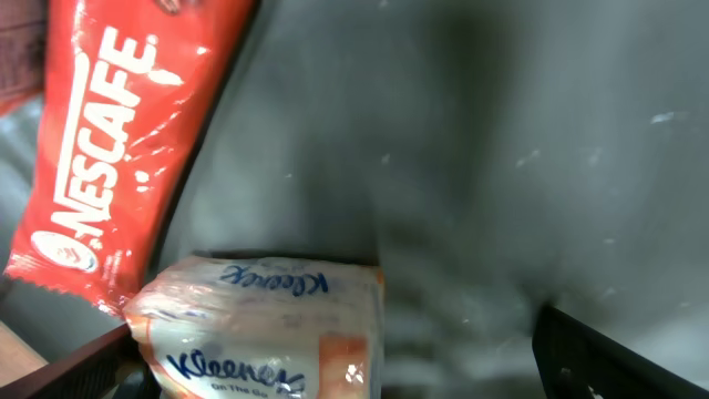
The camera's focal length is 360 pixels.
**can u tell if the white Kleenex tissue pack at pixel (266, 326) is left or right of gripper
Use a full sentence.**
For alignment with the white Kleenex tissue pack at pixel (266, 326), the direction of travel is left.

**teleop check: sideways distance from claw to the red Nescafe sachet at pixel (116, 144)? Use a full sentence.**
To line the gripper up with the red Nescafe sachet at pixel (116, 144), it needs to move 0.045 metres left.

